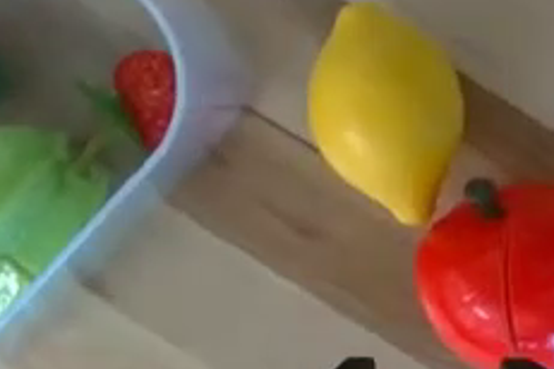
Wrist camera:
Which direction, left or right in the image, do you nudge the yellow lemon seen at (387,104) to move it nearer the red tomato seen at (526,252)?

right

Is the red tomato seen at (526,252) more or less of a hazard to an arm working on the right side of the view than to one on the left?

more

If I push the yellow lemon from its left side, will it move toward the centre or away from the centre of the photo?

away from the centre

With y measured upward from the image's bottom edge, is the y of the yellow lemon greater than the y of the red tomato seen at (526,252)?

yes

